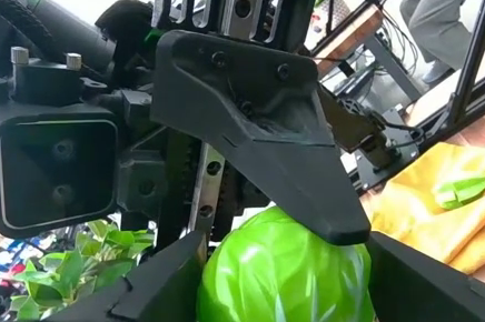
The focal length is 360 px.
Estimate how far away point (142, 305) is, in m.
0.062
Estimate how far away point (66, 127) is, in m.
0.131
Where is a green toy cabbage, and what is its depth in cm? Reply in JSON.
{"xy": [285, 308], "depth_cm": 7.8}
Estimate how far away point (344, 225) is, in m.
0.085
